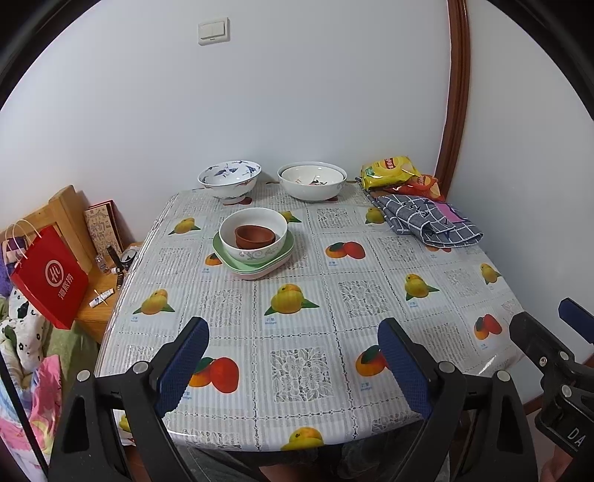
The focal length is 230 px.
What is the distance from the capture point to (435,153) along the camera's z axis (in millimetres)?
693

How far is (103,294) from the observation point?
561mm

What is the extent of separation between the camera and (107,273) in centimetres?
63.0

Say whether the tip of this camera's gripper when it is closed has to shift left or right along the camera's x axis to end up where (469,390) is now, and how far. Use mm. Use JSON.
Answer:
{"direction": "right", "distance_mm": 65}

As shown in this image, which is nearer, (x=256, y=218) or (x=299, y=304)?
(x=299, y=304)

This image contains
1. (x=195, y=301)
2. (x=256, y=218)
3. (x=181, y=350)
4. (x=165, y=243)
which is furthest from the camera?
(x=165, y=243)

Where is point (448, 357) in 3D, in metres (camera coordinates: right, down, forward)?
(0.252, 0.161, 0.283)

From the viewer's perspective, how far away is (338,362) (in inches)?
11.62

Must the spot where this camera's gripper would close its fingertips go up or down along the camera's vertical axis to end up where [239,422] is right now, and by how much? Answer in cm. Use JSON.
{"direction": "down", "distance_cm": 17.4}

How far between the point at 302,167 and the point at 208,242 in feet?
1.26

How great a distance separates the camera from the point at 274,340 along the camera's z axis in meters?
0.32

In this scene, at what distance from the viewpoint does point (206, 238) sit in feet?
1.62

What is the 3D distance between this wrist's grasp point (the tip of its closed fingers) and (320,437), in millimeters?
210

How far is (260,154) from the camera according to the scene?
2.180 feet

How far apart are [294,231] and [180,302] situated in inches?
11.30

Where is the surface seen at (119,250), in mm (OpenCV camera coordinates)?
(-696, -31, 721)

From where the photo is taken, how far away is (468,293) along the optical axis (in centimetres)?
37.4

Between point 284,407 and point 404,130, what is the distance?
84.5 centimetres

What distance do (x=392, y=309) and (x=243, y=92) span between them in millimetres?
674

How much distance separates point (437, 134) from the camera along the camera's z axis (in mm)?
639

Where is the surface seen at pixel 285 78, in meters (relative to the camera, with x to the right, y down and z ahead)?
(-0.023, -0.524, 0.513)

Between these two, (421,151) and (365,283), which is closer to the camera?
(365,283)

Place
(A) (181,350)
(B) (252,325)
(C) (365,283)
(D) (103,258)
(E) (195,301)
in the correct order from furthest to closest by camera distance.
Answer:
(D) (103,258) > (C) (365,283) > (E) (195,301) > (B) (252,325) > (A) (181,350)

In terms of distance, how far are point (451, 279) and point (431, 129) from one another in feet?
1.94

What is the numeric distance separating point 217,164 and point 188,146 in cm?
11.7

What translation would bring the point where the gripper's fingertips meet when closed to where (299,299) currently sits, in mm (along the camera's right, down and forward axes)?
(9, 35, 247)

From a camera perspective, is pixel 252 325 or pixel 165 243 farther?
pixel 165 243
